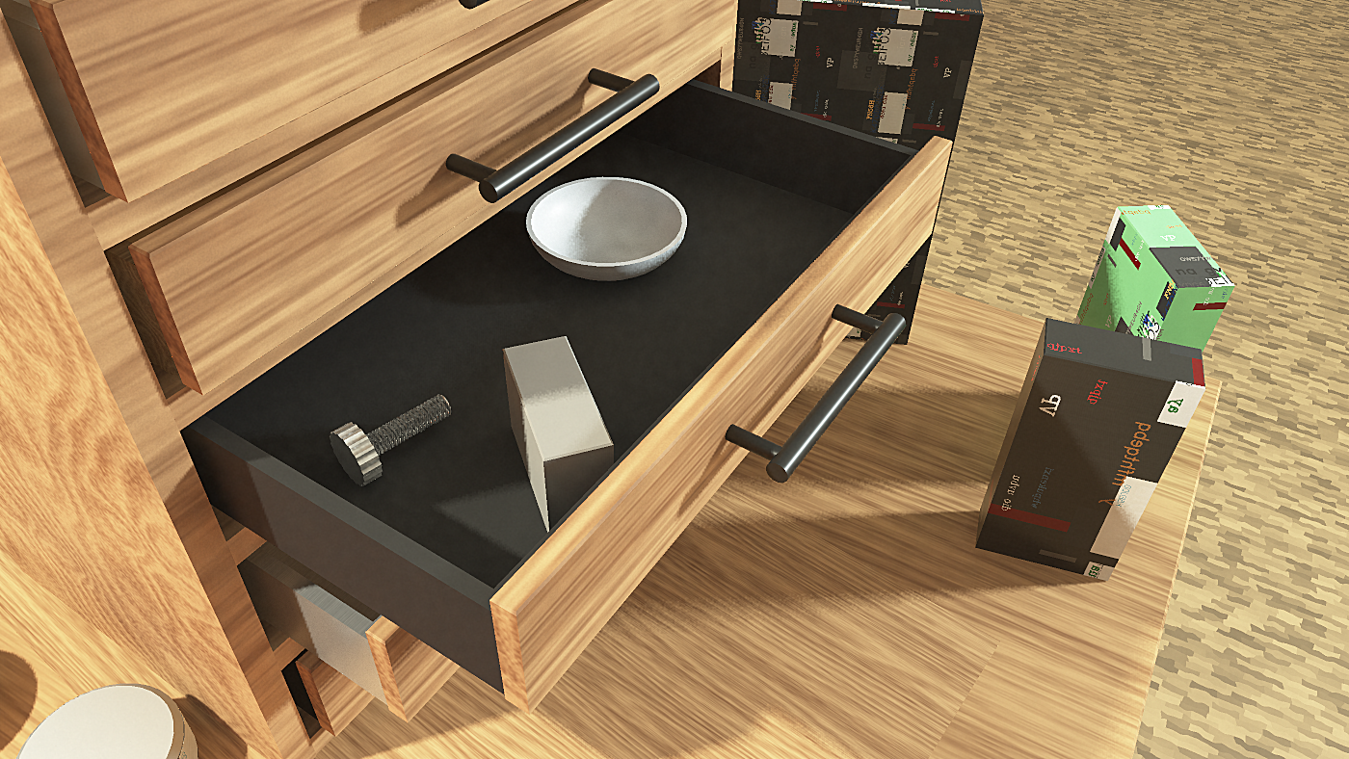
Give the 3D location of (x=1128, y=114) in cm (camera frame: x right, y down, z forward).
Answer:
(127.5, -74.5, 287.0)

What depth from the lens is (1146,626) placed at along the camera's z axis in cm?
66.0

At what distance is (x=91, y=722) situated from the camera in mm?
554

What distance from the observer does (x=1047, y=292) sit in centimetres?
224.1

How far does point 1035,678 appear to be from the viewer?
62.9 cm

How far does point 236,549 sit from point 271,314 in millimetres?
121

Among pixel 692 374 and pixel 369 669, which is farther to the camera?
pixel 692 374

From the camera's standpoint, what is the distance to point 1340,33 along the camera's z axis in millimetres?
3325

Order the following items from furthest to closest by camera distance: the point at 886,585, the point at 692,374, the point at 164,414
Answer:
the point at 886,585 > the point at 692,374 > the point at 164,414

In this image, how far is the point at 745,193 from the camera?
26.48 inches

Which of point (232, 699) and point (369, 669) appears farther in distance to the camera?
point (232, 699)

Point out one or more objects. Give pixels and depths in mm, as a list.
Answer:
- box (1087,446): 618 mm
- bowl (606,227): 631 mm

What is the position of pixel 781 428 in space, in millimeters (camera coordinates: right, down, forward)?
(83, 37, 786)

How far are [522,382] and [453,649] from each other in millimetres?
118

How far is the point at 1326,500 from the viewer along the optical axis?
5.928 feet

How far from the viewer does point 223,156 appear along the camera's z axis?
1.227 ft

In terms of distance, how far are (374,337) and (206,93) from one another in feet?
0.729

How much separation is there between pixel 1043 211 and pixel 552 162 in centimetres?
224.8
